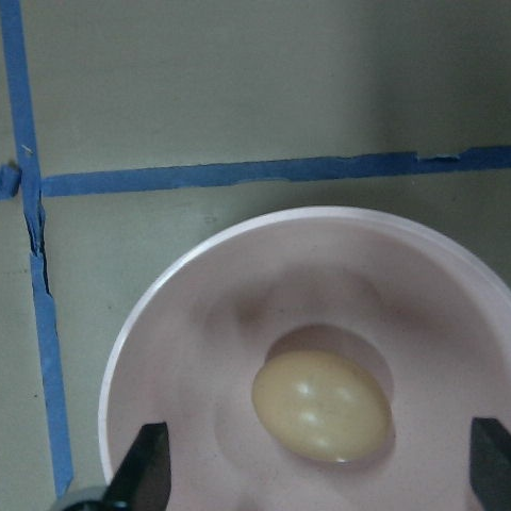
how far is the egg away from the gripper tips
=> 3.6 cm
